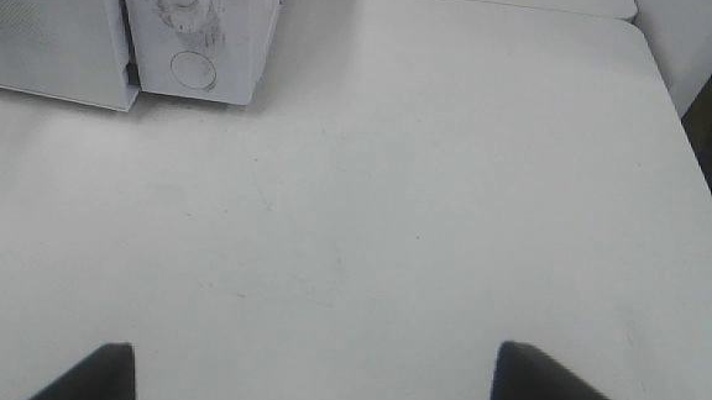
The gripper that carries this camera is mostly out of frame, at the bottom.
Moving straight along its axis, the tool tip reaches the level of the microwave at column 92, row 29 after 15.8 in.
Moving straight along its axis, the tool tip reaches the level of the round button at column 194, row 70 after 16.1 in.
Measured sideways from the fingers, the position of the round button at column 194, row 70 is 3.5 in left.
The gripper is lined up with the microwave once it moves 6.4 in left and 1.7 in up.
